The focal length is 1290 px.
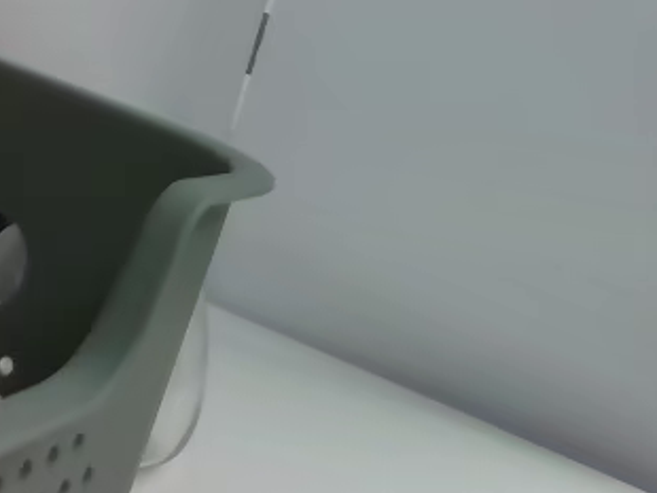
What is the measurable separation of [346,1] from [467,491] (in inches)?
13.18

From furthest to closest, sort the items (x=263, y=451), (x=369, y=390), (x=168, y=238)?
(x=369, y=390)
(x=263, y=451)
(x=168, y=238)

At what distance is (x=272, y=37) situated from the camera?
2.819 feet

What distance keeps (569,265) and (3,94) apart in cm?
54.8

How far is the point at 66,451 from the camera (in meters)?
0.248

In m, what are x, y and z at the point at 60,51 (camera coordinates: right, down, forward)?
(-0.139, -0.101, 0.673)

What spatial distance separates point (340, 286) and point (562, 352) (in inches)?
6.04

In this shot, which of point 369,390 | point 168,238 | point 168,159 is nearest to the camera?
point 168,238

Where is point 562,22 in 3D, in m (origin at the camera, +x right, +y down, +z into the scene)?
(0.147, -0.141, 0.808)

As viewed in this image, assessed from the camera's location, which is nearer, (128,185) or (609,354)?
(128,185)

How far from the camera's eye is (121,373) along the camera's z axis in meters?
0.237

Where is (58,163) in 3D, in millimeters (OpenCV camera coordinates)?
(-69, -21, 329)

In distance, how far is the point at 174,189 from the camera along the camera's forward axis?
9.74 inches

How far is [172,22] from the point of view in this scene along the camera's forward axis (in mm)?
775

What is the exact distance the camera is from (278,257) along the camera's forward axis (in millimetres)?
877

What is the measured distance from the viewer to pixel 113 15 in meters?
0.708

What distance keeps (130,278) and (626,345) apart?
627 millimetres

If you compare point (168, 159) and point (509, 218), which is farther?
point (509, 218)

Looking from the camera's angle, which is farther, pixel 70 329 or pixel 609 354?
pixel 609 354

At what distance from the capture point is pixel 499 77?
82.2 cm

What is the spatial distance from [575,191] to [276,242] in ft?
0.667

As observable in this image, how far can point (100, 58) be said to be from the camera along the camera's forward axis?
71.0 centimetres

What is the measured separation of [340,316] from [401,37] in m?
0.191
